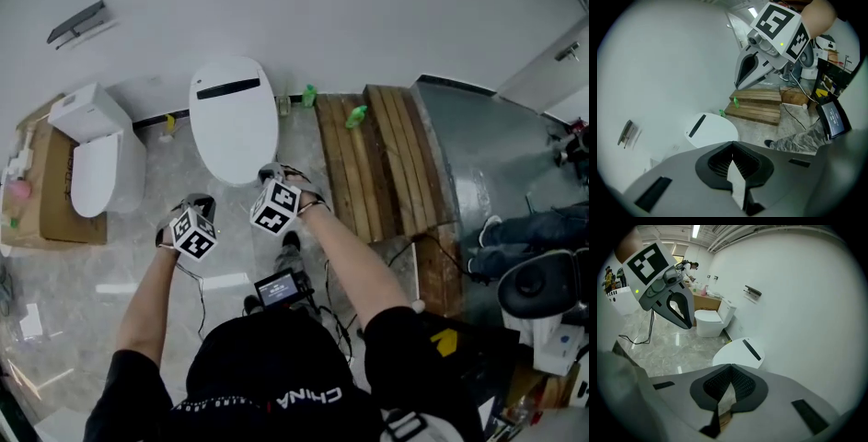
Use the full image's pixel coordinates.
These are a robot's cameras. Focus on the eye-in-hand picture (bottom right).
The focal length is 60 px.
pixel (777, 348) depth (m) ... 0.692
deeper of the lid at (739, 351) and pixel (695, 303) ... pixel (695, 303)
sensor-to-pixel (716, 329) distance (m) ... 1.193
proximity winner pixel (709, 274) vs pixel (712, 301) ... pixel (712, 301)
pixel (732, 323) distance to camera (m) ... 1.336
